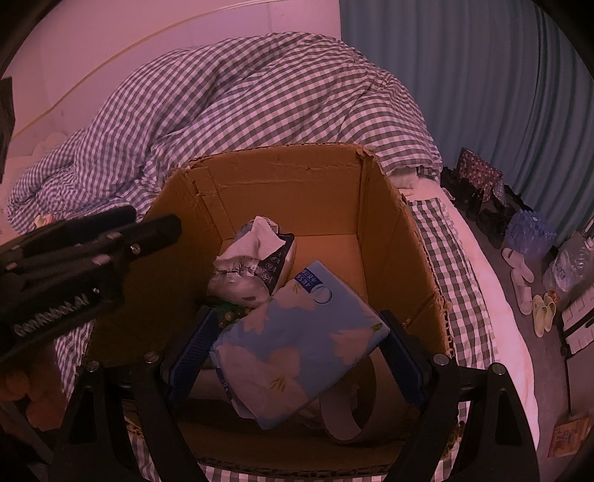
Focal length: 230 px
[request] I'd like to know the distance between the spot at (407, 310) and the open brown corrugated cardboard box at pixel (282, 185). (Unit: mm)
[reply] 195 mm.
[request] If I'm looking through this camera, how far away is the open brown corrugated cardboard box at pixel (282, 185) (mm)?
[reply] 266 mm.
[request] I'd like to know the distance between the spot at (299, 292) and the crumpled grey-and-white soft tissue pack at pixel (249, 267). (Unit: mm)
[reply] 149 mm.
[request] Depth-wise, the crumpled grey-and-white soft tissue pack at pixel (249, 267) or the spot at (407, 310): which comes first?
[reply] The spot at (407, 310).
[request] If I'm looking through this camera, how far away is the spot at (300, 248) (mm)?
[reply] 323 mm.
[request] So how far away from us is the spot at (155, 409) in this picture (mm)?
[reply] 45 mm.
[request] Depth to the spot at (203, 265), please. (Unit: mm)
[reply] 286 mm.
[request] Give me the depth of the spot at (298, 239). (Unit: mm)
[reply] 332 mm.
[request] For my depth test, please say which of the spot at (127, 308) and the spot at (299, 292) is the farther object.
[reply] The spot at (127, 308).
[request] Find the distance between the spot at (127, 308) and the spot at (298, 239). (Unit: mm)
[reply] 242 mm.
